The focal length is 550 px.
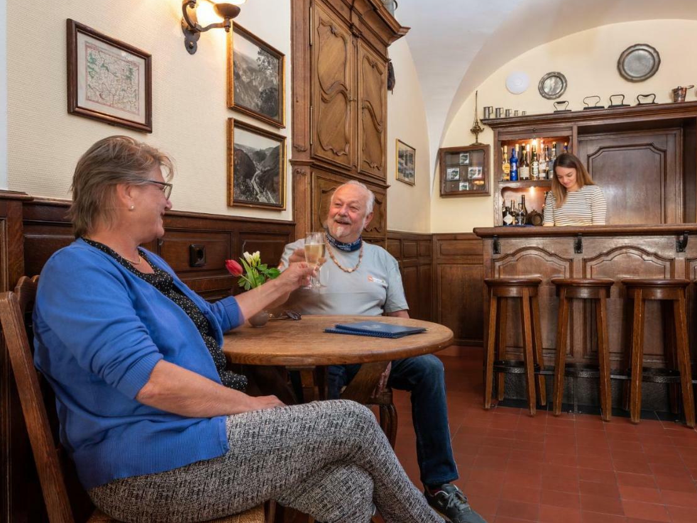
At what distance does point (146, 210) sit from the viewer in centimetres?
136

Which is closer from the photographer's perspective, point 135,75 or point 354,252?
point 135,75

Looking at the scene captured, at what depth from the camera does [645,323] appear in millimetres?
3696

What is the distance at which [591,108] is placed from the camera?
5801 millimetres

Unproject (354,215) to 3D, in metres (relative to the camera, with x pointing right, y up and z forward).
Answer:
(0.02, 0.21, 2.49)

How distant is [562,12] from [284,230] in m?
4.26

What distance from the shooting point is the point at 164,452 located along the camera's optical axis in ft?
3.68

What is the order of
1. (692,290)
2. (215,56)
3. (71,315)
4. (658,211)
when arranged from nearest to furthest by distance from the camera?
(71,315) < (215,56) < (692,290) < (658,211)

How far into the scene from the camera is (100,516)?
3.91ft

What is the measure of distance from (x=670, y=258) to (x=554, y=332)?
0.87 metres

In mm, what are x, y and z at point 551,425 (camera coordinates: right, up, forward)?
(1224, -988, 3356)

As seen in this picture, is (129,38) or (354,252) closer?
(129,38)

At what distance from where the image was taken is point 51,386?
4.00 ft

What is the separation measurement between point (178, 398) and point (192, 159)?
1464 millimetres

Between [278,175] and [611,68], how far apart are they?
475cm

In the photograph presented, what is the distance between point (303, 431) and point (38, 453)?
0.55 m

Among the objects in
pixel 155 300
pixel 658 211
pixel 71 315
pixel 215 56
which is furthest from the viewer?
pixel 658 211

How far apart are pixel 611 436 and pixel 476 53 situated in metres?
3.95

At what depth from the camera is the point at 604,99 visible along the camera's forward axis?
606cm

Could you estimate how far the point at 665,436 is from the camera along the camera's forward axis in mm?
3157

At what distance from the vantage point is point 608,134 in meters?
6.22

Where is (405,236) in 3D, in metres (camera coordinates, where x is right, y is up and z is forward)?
(0.54, 0.24, 5.28)

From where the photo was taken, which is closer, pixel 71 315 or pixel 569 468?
pixel 71 315
